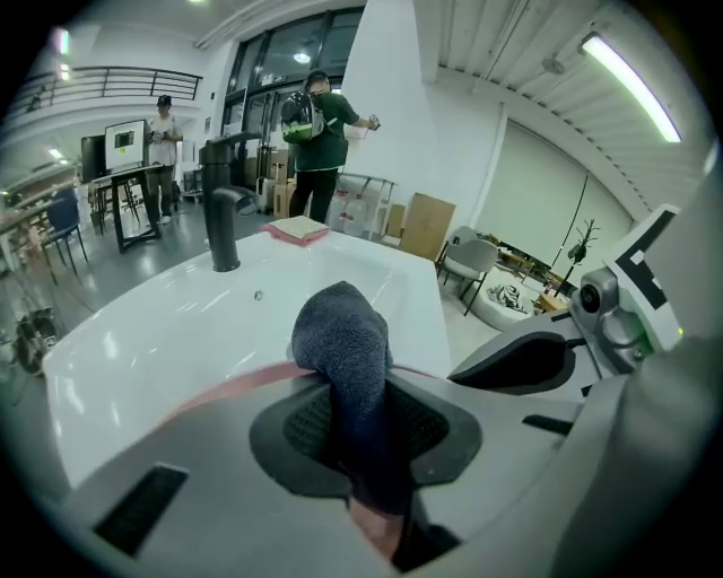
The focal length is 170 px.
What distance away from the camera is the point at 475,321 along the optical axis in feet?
5.237

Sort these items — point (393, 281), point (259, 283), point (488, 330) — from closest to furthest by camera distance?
point (259, 283) → point (393, 281) → point (488, 330)

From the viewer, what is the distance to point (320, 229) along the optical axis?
414mm

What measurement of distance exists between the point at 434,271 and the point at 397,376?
346 mm

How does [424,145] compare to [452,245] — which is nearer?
[452,245]

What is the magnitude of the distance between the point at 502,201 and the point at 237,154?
4.968 m

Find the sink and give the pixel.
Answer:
[147,329]

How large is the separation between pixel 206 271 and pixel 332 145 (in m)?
1.593

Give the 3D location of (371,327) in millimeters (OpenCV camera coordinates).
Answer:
(8, 26, 103)

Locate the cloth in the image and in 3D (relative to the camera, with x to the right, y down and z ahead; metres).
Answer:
[346, 361], at (-0.006, 0.040, 0.086)

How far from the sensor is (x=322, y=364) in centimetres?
9.1

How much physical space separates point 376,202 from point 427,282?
1998mm

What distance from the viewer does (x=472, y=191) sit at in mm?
2016

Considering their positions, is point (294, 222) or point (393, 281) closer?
point (393, 281)

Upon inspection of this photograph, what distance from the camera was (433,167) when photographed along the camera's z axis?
202.4 cm

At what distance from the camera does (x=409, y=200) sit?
7.638 ft

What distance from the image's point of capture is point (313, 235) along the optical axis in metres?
0.381

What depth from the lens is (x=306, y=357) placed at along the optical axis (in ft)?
0.322

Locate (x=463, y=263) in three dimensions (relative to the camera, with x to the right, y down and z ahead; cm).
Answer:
(95.3, -20.4, 140.2)
